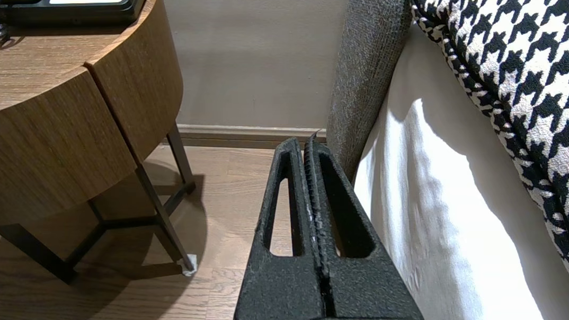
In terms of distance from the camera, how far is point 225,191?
1027mm

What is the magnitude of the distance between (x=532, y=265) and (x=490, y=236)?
31mm

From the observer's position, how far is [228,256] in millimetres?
887

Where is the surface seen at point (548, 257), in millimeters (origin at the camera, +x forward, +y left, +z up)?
(207, -157, -58)

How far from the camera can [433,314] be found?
0.276 meters

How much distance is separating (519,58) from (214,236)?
2.727ft

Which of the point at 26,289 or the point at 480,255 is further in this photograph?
the point at 26,289

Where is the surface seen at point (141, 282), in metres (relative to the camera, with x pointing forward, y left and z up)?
(0.835, 0.364, -0.312)

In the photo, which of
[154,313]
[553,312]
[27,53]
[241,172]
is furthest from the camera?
[241,172]

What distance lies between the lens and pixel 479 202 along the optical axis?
10.07 inches

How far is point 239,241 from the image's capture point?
3.001 feet

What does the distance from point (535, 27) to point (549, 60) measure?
26 mm

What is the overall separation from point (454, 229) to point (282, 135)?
2.624 feet

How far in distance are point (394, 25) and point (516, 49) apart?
16.2 centimetres

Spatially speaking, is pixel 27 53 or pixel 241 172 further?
pixel 241 172

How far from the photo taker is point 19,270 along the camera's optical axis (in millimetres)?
849

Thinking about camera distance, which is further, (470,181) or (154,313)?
(154,313)

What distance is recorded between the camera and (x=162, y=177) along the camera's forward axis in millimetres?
1047

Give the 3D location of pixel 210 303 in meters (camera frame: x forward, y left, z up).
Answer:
(0.804, 0.178, -0.347)

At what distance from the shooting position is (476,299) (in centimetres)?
23.1

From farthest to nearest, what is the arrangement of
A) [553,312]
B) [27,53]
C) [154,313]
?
[154,313]
[27,53]
[553,312]

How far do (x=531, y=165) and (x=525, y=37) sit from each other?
0.084 metres

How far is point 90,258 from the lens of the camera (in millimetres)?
876
